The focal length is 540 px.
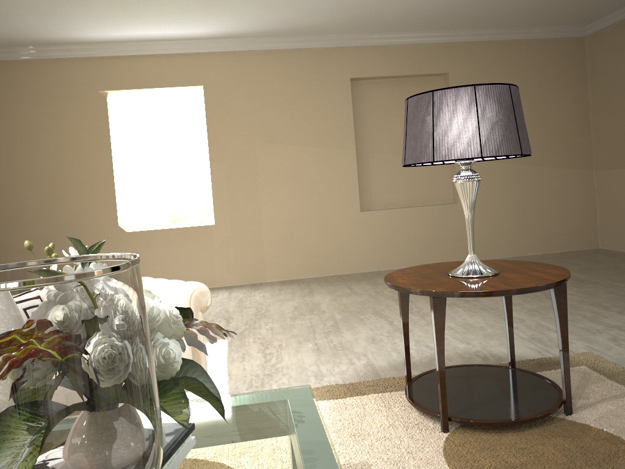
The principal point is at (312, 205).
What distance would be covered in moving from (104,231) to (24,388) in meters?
4.88

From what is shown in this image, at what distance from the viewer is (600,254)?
5373mm

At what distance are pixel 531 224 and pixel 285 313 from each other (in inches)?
123

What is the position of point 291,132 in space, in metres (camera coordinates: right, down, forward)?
(-0.21, -0.72, 5.30)

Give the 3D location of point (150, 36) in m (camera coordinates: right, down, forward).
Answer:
(-1.48, -1.54, 4.93)

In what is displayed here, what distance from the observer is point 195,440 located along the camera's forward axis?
125 centimetres

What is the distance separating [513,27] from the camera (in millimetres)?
5545

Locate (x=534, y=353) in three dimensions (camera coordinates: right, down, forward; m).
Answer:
(1.07, 0.71, 2.62)

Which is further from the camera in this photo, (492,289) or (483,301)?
(483,301)

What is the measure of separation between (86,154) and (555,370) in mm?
4334

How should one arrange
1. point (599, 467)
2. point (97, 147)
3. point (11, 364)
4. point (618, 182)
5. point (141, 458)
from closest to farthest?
point (11, 364) < point (141, 458) < point (599, 467) < point (97, 147) < point (618, 182)

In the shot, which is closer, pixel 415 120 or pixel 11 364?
pixel 11 364

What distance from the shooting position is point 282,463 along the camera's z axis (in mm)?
6252

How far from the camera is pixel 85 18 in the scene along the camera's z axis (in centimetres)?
430

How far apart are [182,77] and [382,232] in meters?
2.48

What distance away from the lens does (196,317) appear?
2.07m

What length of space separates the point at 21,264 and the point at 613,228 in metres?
5.95

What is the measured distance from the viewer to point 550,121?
5675 millimetres

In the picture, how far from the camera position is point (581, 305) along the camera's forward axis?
344 cm

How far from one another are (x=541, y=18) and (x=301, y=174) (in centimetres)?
280

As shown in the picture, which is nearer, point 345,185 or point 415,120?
point 415,120

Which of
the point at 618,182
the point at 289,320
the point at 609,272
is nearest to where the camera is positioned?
the point at 289,320

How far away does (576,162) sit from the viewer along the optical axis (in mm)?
5725
